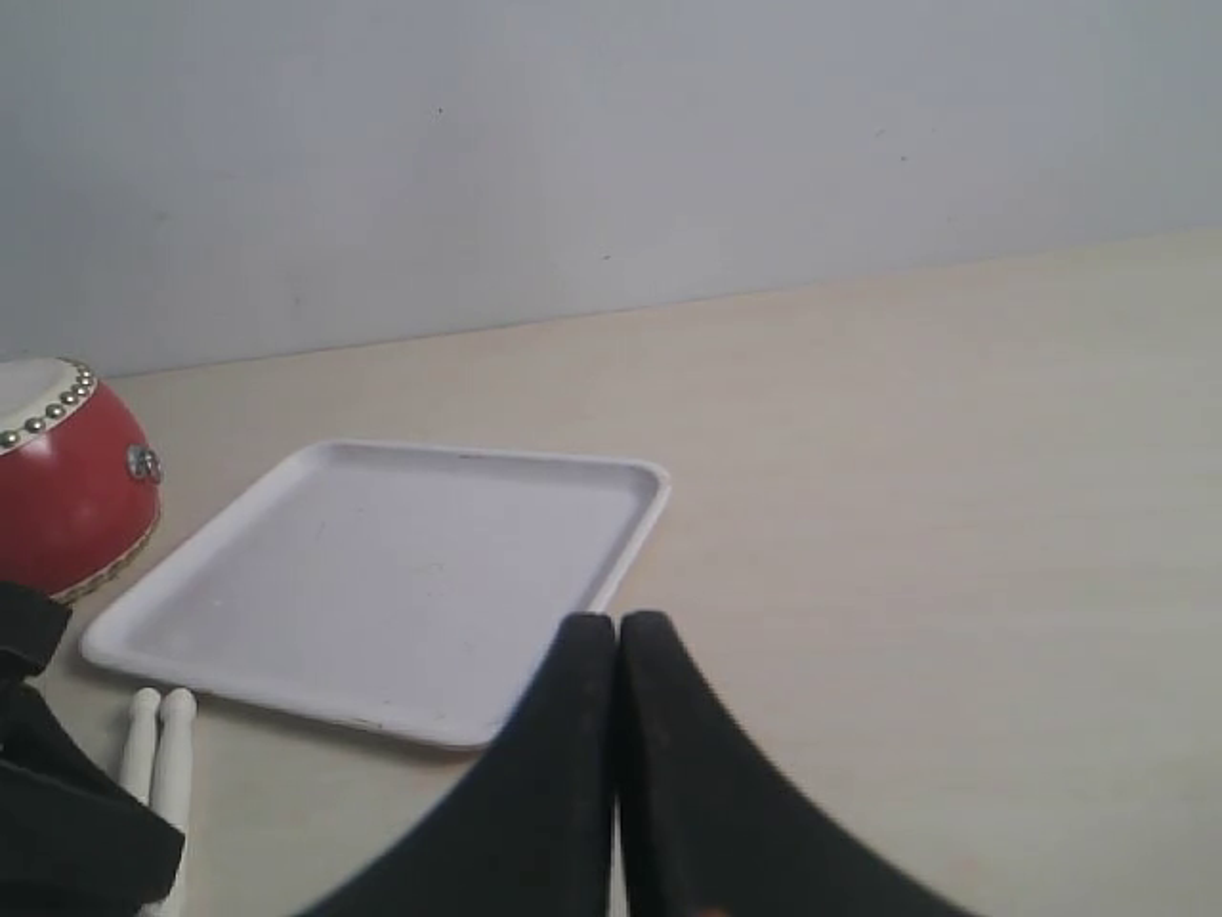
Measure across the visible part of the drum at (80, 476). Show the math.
Actual size ≈ 13.4 cm
Endpoints: (80, 363), (80, 597)
Apparent size = 597 - 363 = 234 px
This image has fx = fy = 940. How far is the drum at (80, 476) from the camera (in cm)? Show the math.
Distance from the camera = focal length · actual size / apparent size = 940 · 13.4 / 234 = 53.8 cm
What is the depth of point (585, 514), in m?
0.49
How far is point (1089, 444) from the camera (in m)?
0.47
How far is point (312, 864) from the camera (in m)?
0.34
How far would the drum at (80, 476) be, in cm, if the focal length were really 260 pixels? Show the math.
Distance from the camera = focal length · actual size / apparent size = 260 · 13.4 / 234 = 14.9 cm
